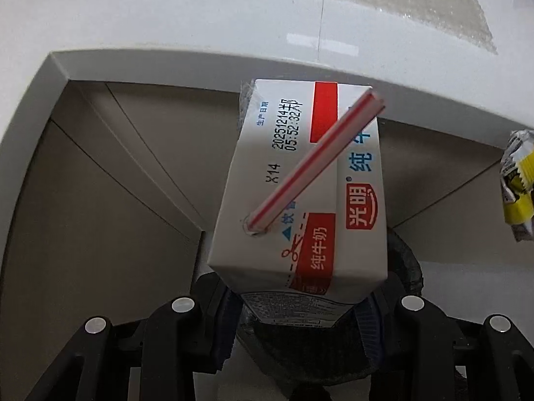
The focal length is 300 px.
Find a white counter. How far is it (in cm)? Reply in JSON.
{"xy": [201, 3], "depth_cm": 18.1}
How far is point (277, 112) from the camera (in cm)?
8.6
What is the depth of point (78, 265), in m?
0.27
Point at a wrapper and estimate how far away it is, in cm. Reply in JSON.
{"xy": [525, 175], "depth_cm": 10.9}
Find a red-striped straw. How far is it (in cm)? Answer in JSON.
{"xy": [313, 161], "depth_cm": 6.6}
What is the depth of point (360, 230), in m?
0.07
